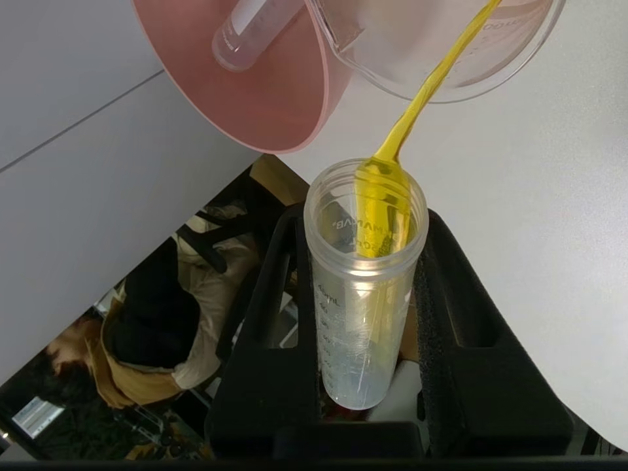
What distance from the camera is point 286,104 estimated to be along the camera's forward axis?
0.952 ft

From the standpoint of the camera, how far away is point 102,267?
65.5 centimetres

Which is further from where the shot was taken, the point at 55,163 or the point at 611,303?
the point at 55,163

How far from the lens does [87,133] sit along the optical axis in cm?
41.3

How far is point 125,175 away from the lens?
20.72 inches

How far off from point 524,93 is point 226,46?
0.602 feet

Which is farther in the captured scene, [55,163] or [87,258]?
[87,258]

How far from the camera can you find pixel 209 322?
40.58 inches

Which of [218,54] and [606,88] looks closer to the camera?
[606,88]

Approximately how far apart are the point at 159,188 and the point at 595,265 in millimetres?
554

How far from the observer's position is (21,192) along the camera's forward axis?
39.5 centimetres

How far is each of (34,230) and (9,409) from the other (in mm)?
2075

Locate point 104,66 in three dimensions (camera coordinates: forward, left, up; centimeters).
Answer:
(37.1, 18.3, 14.8)

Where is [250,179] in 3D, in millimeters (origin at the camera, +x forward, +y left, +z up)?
(1204, 180, 159)

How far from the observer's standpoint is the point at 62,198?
45.1 cm

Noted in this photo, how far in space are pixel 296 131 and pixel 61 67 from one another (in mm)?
208

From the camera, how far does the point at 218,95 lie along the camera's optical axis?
294mm
